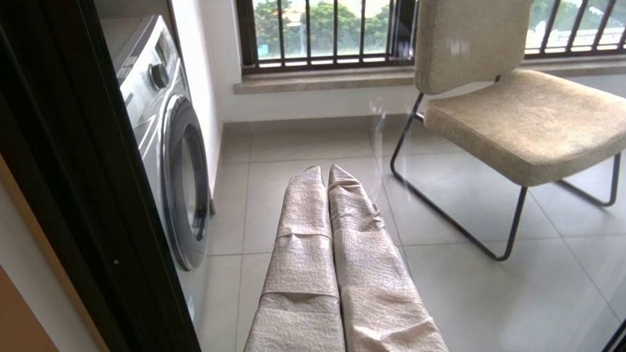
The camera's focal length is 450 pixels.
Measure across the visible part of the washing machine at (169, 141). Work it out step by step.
Physical span ≈ 81.0 cm
Endpoints: (134, 18), (207, 270)
Apparent span = √((207 − 134)² + (270 − 18)²) = 262 px
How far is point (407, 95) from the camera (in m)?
2.14
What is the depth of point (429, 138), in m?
2.10
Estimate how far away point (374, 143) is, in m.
2.10
